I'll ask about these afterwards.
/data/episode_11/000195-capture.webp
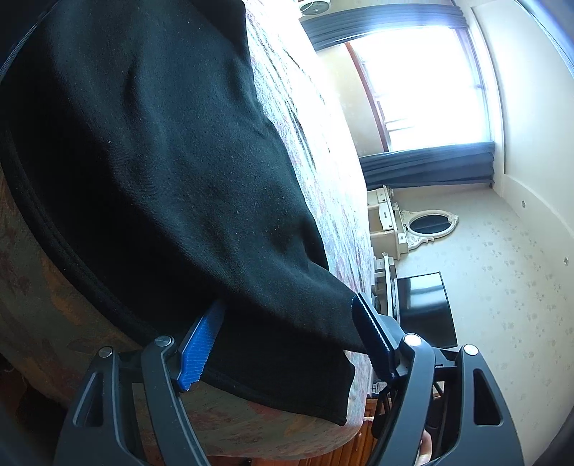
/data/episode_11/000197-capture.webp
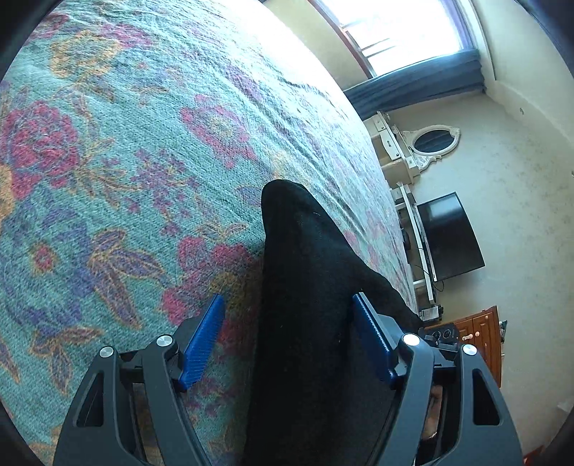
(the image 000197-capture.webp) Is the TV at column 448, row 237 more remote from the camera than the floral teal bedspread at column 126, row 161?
yes

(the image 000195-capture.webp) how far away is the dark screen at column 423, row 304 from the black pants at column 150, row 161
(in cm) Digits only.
205

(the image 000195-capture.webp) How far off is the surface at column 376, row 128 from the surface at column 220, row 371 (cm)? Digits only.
332

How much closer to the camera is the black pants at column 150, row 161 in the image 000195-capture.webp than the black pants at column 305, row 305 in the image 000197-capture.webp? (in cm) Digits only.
3

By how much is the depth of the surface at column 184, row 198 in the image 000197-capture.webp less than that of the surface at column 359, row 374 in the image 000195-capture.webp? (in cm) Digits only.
32

